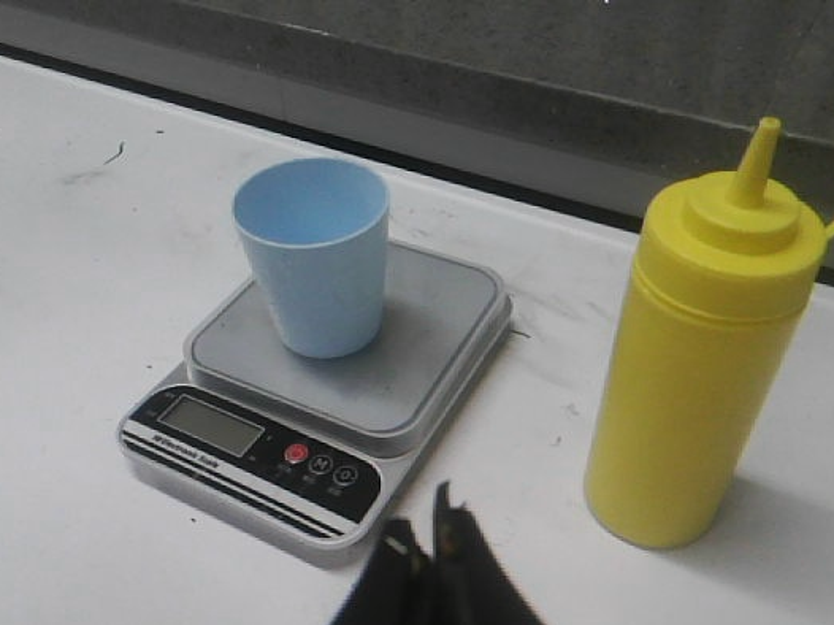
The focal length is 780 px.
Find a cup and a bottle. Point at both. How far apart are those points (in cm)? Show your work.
Cup: at (309, 214), depth ≈ 39.6 cm
Bottle: at (731, 249), depth ≈ 25.8 cm
Difference in the image plane ≈ 16.2 cm
Depth difference = 39.6 - 25.8 = 13.8 cm
Total distance = √(difference in the image plane² + depth difference²) = √(16.2² + 13.8²) = 21.3 cm
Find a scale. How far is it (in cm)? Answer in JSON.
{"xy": [287, 444], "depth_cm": 38.8}
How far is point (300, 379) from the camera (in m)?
0.401
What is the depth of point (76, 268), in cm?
53.4
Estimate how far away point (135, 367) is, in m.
0.464
